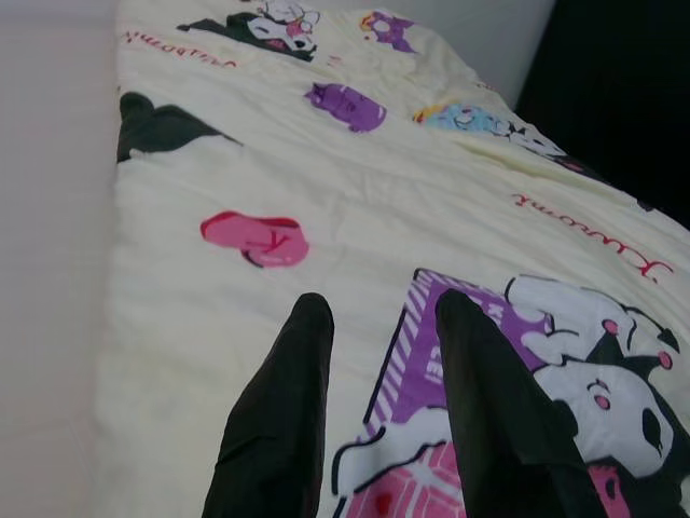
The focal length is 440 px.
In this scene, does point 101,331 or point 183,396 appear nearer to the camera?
point 183,396

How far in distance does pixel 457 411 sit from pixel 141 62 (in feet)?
1.909

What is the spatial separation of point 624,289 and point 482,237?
114 millimetres

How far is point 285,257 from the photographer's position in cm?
27.1

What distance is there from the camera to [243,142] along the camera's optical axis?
388mm

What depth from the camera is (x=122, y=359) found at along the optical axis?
8.27 inches

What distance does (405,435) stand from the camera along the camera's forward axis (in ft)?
0.668

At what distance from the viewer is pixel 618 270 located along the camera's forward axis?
1.199 ft

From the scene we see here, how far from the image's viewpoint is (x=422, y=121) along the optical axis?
55.8 cm

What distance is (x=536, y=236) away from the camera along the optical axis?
36.7cm

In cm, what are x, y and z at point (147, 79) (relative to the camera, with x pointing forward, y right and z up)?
(47.2, -21.7, 19.1)

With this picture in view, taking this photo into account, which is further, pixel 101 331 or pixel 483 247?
pixel 483 247

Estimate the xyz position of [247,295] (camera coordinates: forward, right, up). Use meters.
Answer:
(0.241, -0.055, -0.021)

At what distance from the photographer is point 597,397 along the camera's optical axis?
0.248m

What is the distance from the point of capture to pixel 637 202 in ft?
1.596

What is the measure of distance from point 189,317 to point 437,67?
2.259 ft

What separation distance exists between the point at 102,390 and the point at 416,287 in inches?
6.89

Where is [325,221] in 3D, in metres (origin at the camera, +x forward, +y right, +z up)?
(0.309, -0.017, 0.025)

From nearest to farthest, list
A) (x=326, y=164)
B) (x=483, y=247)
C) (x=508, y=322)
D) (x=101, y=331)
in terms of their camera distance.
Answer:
(x=101, y=331)
(x=508, y=322)
(x=483, y=247)
(x=326, y=164)

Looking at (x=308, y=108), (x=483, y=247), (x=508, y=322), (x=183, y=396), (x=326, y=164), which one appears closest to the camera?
(x=183, y=396)

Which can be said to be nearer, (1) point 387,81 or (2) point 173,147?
(2) point 173,147

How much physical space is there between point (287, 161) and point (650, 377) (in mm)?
304

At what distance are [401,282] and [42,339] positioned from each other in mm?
215
